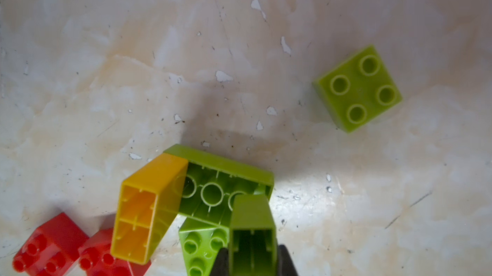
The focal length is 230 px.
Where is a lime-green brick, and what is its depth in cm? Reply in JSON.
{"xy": [356, 90], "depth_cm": 11.9}
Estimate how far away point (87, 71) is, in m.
0.152
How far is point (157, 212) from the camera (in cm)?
10.1
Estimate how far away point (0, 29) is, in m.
0.154
